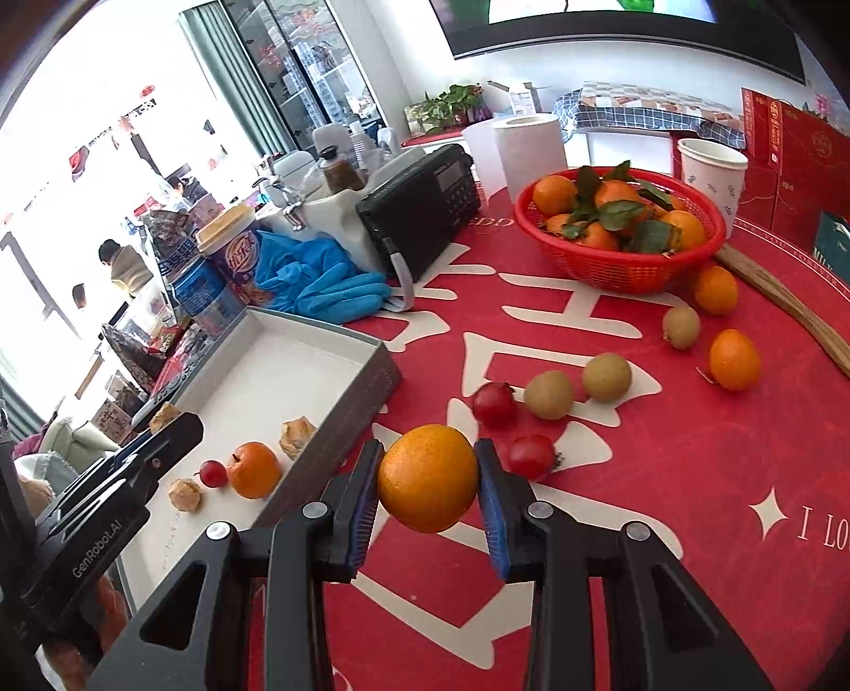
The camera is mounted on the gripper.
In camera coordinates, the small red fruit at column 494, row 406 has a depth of 165 mm.
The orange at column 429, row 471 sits 93 mm from the camera.
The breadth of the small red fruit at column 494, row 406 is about 23 mm.
